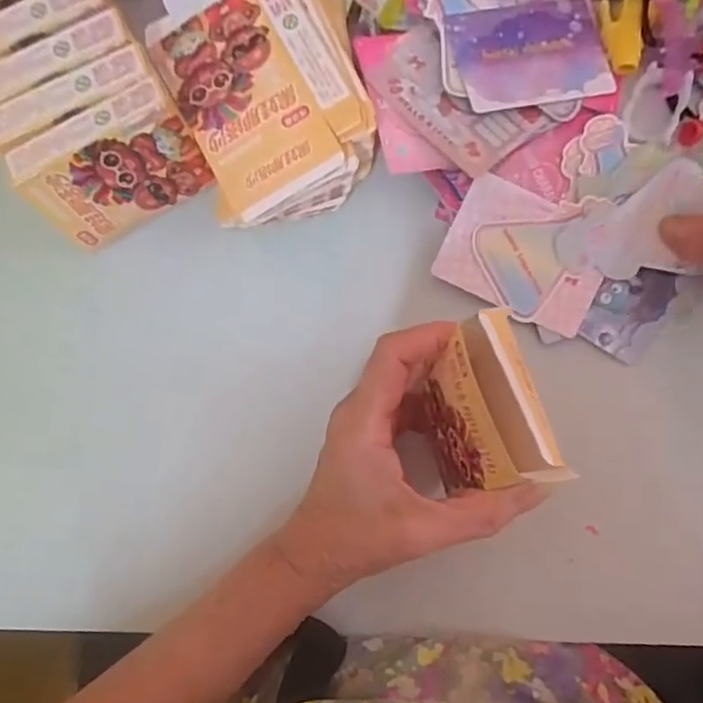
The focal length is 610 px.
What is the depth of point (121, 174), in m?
0.31
